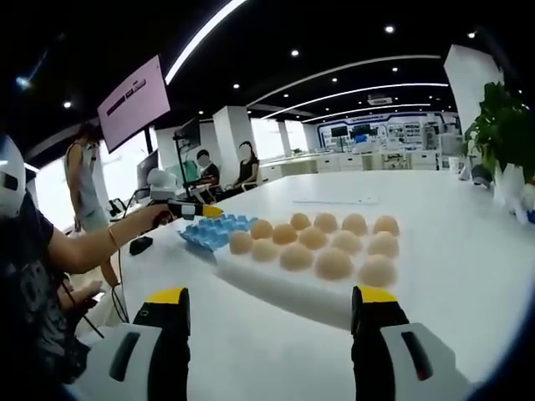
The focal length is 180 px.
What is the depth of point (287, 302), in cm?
19.1
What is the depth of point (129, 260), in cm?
38.8
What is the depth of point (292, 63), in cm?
273.7
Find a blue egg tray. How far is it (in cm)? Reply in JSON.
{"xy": [211, 233], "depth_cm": 38.6}
